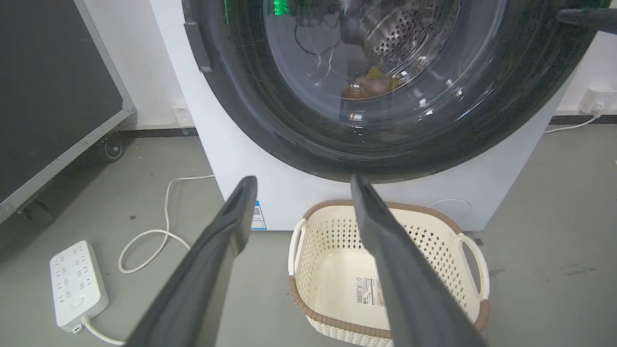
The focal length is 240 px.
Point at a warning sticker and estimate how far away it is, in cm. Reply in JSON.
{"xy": [369, 294], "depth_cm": 49.0}
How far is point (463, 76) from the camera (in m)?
0.335
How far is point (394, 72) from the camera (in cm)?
37.5
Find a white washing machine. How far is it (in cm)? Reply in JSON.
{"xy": [397, 90], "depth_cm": 38.8}
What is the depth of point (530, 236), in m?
0.566
